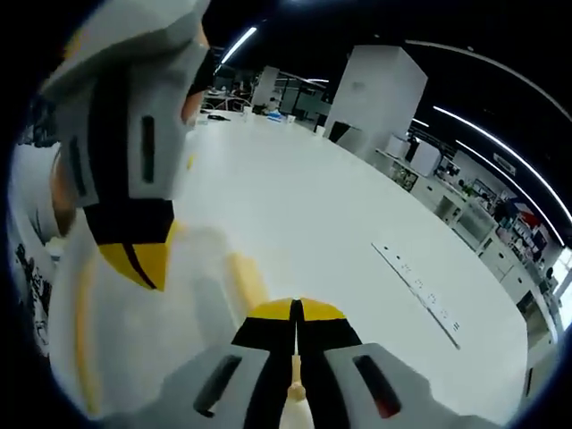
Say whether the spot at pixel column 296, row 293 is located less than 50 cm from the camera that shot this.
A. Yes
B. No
A
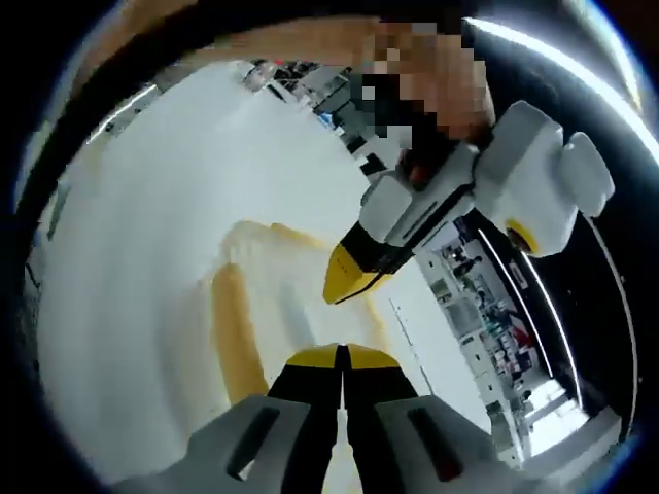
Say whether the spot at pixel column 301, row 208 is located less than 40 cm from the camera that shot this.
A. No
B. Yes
B
